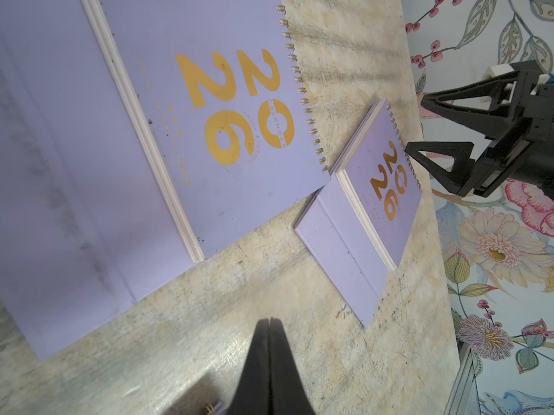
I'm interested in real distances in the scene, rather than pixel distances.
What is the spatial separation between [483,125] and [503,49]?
27.0 centimetres

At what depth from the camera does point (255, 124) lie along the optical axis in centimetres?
16.5

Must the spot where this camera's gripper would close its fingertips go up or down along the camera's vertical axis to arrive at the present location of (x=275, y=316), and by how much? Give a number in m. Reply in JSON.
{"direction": "down", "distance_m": 0.033}

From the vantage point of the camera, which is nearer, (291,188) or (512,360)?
(291,188)

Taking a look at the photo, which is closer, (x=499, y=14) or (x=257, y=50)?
(x=257, y=50)

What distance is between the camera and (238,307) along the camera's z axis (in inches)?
6.52

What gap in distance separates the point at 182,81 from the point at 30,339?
0.450 feet

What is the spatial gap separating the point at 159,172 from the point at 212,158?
0.032m

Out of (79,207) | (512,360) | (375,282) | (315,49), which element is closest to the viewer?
(79,207)

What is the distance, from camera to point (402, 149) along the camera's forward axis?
1.041ft

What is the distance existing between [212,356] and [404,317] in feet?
0.940

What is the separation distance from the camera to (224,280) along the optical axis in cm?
16.0

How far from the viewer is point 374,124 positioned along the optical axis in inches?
10.70

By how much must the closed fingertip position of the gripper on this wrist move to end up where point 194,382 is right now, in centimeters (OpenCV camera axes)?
(-4.8, 5.3, 4.8)

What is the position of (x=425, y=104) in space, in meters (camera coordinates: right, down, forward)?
(0.162, -0.105, 0.257)

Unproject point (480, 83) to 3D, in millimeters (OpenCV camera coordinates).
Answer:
(202, -116, 235)

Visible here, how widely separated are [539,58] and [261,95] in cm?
44.8

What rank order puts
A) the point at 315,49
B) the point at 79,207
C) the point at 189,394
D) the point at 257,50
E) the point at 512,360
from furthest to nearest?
the point at 512,360, the point at 315,49, the point at 257,50, the point at 189,394, the point at 79,207

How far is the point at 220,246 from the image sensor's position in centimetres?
14.3

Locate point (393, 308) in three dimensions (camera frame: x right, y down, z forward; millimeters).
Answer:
(152, 124, 312)

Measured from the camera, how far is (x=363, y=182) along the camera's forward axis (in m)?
0.253

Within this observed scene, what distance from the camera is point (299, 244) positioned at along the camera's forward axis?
0.683ft

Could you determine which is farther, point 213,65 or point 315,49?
point 315,49

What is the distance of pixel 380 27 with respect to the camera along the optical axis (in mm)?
325

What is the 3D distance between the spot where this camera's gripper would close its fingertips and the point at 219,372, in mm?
87

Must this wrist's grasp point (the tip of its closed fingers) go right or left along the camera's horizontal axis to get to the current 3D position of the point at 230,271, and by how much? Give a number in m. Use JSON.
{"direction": "left", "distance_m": 0.030}

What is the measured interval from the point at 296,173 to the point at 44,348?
17.1 cm
